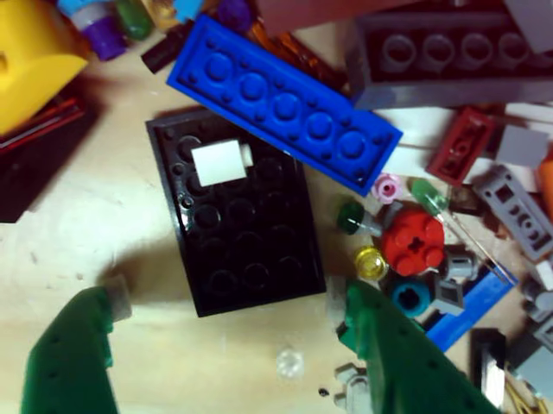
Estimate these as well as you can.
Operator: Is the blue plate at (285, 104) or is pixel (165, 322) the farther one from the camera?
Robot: pixel (165, 322)
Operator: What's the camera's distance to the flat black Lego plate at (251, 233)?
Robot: ~10.0 cm
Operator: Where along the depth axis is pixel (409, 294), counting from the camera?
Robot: ~10.7 cm
